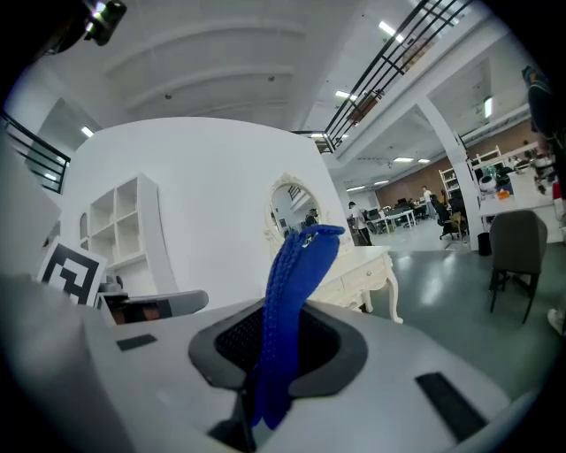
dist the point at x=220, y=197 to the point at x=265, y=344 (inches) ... 44
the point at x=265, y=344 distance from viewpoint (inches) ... 3
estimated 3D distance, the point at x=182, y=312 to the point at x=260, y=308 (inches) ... 5
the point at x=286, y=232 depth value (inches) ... 45
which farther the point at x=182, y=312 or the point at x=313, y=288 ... point at x=182, y=312
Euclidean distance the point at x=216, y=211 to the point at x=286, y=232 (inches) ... 24
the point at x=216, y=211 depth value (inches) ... 39
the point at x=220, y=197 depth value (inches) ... 40
